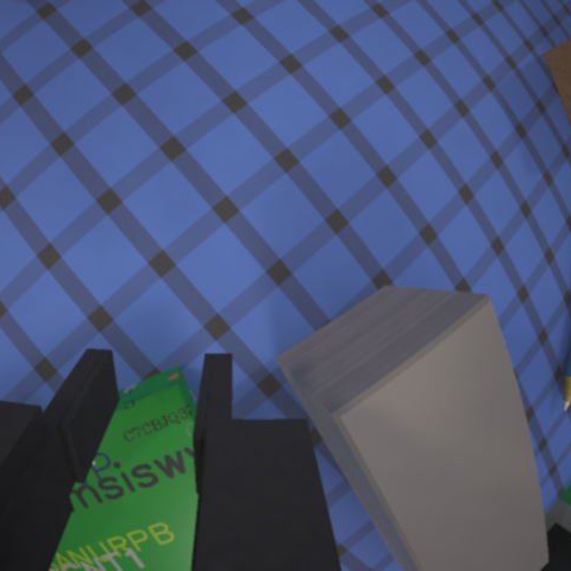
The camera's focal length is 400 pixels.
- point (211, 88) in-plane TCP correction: Right 0 in / up 3 in.
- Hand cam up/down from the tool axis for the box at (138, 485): Down.
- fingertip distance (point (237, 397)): 2 in.
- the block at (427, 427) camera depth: 3 in.
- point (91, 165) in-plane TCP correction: Left 1 in / up 2 in.
